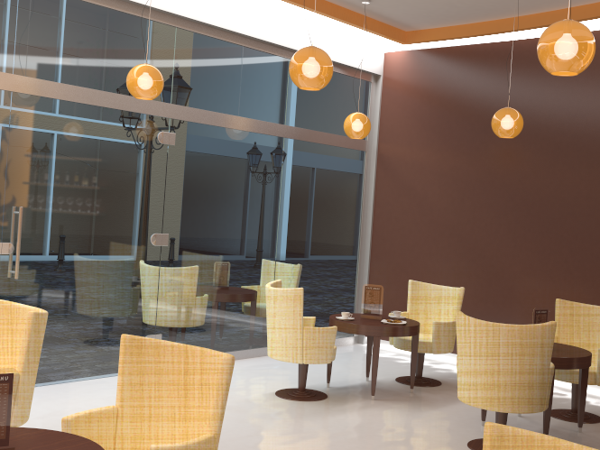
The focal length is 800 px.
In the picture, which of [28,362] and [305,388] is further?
[305,388]

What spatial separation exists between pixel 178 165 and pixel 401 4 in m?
3.01

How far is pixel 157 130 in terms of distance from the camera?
7.84 m

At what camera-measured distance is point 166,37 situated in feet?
25.8

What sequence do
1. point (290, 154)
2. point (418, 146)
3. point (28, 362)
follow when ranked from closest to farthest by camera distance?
point (28, 362) < point (290, 154) < point (418, 146)

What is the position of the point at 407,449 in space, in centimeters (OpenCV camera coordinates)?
(78, 163, 581)

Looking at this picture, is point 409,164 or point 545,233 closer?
point 545,233

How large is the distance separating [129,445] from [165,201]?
4.26m

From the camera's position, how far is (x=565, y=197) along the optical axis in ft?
27.9

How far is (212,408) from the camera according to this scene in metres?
3.59

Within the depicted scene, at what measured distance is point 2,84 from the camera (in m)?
6.66

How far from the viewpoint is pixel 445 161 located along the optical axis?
965cm

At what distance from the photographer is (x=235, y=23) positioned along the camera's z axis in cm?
838

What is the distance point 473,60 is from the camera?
30.9 feet

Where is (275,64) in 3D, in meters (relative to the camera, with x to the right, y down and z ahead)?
(-0.27, -1.80, 8.98)

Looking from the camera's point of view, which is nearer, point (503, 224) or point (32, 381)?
point (32, 381)

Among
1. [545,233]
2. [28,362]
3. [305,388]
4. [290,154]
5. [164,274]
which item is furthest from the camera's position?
[290,154]

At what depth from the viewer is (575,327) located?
7408 mm

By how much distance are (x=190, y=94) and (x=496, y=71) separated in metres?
3.58

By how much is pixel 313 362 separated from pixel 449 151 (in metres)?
3.74

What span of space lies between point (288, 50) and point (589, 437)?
522cm

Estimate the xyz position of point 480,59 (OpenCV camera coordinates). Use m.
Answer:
(2.14, -1.97, 9.35)

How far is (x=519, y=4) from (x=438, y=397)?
413 centimetres
